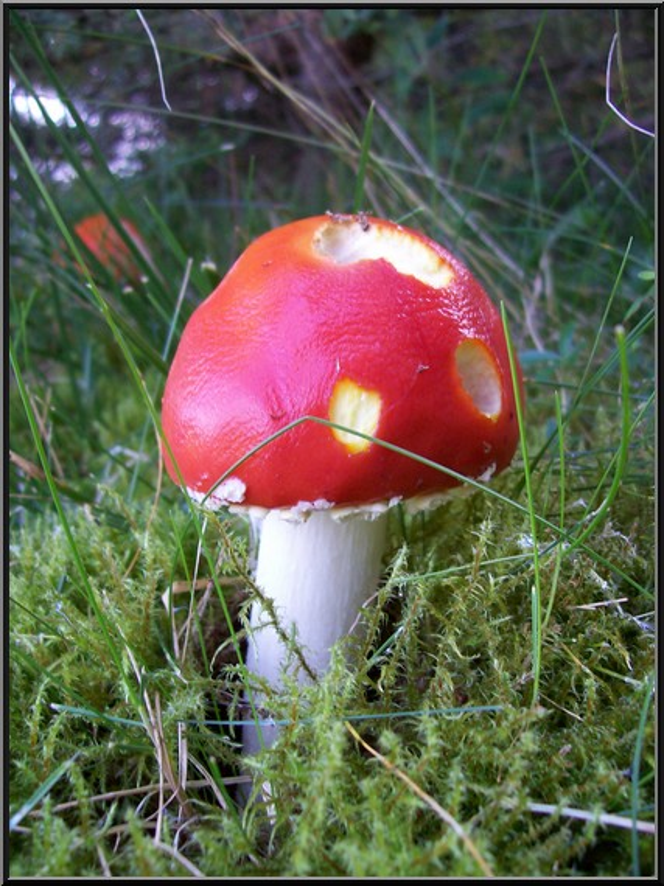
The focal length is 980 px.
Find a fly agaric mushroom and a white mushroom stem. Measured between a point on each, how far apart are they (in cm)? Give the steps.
Fly agaric mushroom: pixel (349, 373), depth ~ 19.6 cm
White mushroom stem: pixel (308, 596), depth ~ 23.1 cm
Difference across the image ~ 5.1 cm
Depth difference = 23.1 - 19.6 = 3.5 cm
Distance = sqrt(difference across the image**2 + depth difference**2) = sqrt(5.1**2 + 3.5**2) = 6.2 cm
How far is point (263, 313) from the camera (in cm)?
20.5
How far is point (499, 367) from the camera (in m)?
0.213
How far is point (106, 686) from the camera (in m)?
0.229
